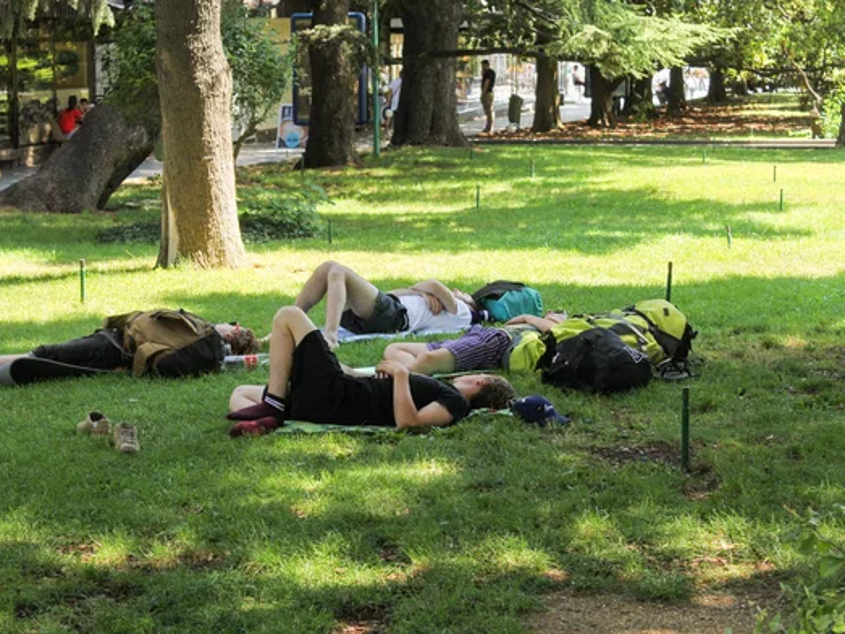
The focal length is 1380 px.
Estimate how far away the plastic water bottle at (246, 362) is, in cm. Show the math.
Edge pixels: (223, 362), (268, 360)
Actual size across the view ≈ 30.3 cm
Size in pixels = √((268 - 223)² + (362 - 360)²) = 45 px
Depth = focal length × actual size / size in pixels = 1380 × 30.3 / 45 = 929.2 cm
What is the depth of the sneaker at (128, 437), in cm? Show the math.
Edge pixels: (126, 422), (126, 453)
Actual size across the view ≈ 16.1 cm
Size in pixels = 453 - 422 = 31 px
Depth = focal length × actual size / size in pixels = 1380 × 16.1 / 31 = 716.7 cm
